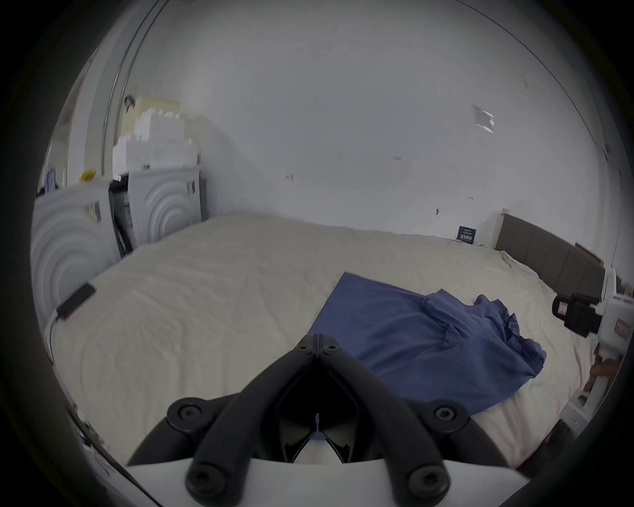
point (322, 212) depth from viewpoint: 45.6 in.
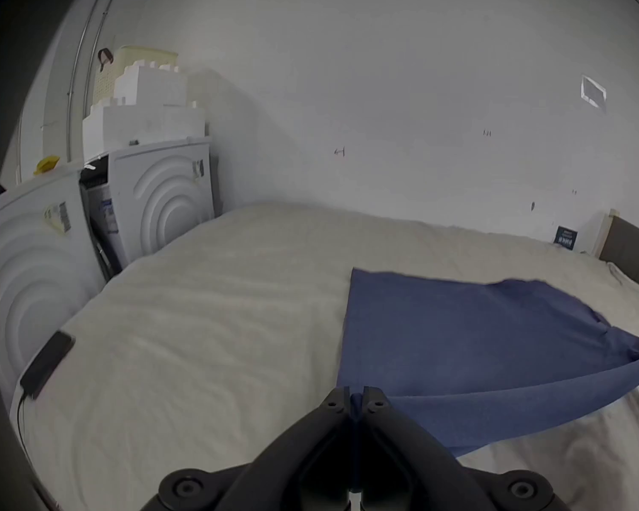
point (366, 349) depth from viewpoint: 12.5 in.
